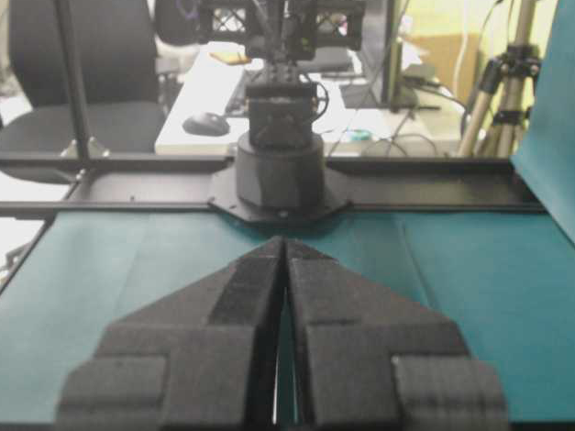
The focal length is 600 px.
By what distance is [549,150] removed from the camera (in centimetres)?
72.7

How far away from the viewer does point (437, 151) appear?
1187mm

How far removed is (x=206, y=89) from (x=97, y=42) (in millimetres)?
348

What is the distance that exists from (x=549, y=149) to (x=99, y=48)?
120.2 cm

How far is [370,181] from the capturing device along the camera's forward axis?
805 millimetres

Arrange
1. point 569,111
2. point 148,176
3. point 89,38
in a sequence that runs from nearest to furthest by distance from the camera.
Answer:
point 569,111 < point 148,176 < point 89,38

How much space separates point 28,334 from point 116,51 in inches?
47.09

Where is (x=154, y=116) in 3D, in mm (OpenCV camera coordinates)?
(-341, -255, 1530)

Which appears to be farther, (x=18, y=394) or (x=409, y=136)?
(x=409, y=136)

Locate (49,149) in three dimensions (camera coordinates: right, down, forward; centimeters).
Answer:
(-53.7, -14.8, 134.7)

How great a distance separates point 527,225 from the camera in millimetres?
710

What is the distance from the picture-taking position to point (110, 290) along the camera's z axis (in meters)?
0.58

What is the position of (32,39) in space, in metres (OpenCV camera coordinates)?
(-0.652, -0.450, 1.525)

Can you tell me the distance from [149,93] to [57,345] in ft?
4.05

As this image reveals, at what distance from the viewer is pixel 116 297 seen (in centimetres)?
56.8

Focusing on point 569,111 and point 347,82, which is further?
point 347,82

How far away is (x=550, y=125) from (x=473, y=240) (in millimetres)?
182

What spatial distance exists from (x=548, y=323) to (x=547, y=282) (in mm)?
71

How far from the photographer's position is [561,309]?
0.56 meters

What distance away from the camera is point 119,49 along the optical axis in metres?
1.56

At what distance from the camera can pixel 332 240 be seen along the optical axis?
0.66 metres

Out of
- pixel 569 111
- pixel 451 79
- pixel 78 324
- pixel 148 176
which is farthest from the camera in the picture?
pixel 451 79

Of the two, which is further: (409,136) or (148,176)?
(409,136)
